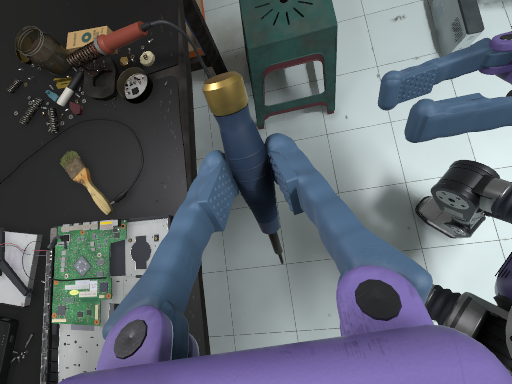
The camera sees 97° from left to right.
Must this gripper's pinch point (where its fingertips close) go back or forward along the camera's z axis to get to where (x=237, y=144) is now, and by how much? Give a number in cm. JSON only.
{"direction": "back", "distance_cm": 2.5}

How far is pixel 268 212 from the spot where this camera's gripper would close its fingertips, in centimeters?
3.2

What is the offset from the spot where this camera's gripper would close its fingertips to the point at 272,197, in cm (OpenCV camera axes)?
(1.3, 2.0, 0.2)

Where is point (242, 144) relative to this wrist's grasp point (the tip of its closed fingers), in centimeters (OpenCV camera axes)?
(-0.3, -0.6, -2.5)

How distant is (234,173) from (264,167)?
0.054ft

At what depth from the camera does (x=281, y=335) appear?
103.2cm

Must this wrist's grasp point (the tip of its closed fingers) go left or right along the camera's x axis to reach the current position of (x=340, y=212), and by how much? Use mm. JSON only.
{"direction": "right", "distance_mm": 32}

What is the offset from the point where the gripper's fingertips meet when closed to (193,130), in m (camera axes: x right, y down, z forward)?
(-0.115, -0.100, 0.297)

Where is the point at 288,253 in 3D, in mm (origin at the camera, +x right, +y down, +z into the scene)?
(153, 290, 1074)

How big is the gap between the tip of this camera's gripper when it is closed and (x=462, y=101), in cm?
14.0

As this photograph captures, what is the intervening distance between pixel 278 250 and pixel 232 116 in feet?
0.360

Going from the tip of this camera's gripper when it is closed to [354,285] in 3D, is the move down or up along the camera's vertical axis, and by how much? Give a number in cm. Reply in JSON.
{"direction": "down", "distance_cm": 3.9}

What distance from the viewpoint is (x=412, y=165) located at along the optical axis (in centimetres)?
103.1

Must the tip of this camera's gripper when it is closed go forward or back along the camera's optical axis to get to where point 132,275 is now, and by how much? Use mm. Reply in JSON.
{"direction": "forward", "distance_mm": 243}

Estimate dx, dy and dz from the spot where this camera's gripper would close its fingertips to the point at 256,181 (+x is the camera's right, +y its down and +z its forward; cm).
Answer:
(0.3, 1.1, -1.2)

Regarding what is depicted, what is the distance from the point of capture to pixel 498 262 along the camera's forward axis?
92.7 centimetres

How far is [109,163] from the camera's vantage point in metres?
0.428

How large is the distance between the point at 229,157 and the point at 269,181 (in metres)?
0.027

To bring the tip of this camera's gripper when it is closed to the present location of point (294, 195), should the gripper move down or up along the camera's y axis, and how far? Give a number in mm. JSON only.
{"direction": "down", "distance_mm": 18}

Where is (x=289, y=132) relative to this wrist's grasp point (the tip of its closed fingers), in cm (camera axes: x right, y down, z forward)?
(17.2, -28.4, 101.6)
